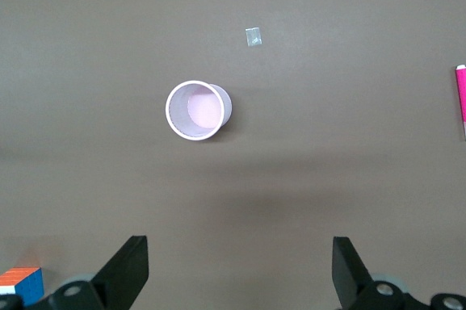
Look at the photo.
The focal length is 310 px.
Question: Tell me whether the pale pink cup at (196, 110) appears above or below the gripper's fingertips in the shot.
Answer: above

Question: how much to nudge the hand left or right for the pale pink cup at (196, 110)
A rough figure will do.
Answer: 10 centimetres to the left

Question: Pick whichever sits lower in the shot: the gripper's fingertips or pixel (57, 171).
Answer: the gripper's fingertips

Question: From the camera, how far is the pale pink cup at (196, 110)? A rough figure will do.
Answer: around 54 centimetres

